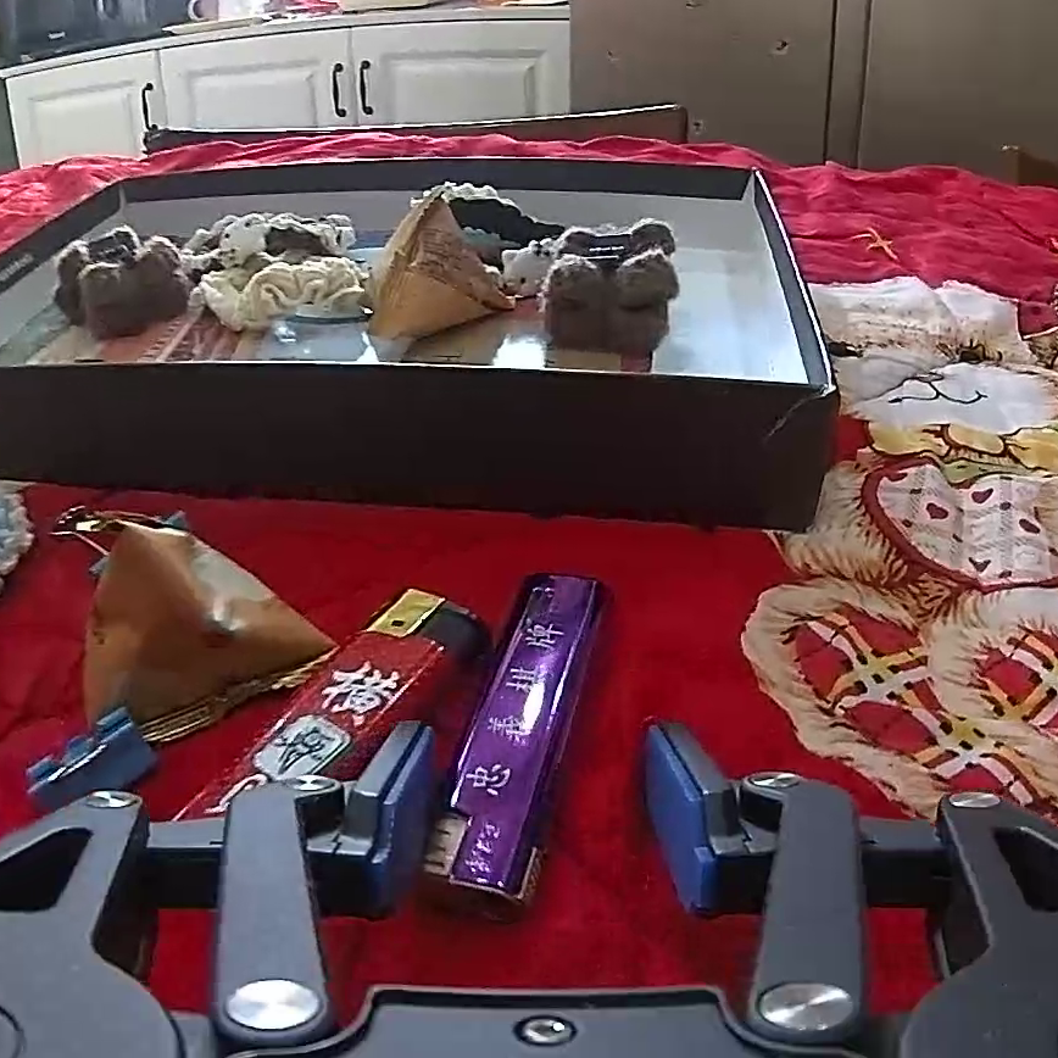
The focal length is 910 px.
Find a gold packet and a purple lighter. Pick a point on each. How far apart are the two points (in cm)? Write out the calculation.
Gold packet: pixel (426, 272), depth ≈ 30.0 cm
Purple lighter: pixel (536, 691), depth ≈ 17.4 cm
Difference in the image plane ≈ 12.4 cm
Depth difference = 30.0 − 17.4 = 12.6 cm
Total distance = √(difference in the image plane² + depth difference²) = √(12.4² + 12.6²) = 17.7 cm
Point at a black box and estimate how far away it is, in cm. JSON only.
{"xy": [307, 449], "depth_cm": 23.6}
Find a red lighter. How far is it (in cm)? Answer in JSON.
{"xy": [319, 716], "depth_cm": 16.9}
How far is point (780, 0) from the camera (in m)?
1.16
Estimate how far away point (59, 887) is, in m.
0.07
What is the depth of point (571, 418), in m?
0.22
